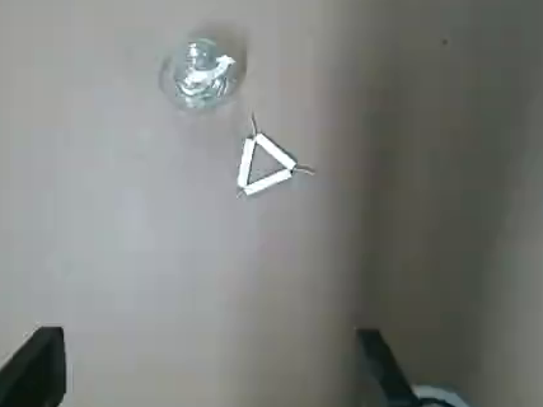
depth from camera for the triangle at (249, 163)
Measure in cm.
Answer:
57.4 centimetres.
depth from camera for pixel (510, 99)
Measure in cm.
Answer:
56.4 centimetres.
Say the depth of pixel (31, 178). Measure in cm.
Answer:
57.2 centimetres.
